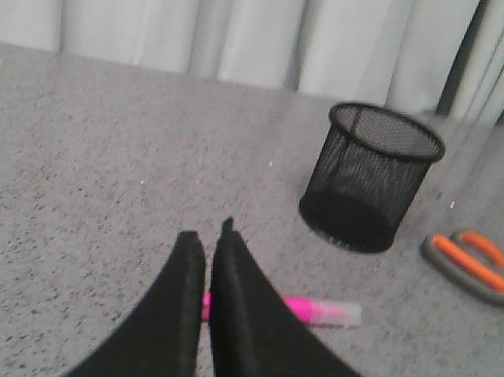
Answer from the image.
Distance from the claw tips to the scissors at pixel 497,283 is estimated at 364 millimetres.
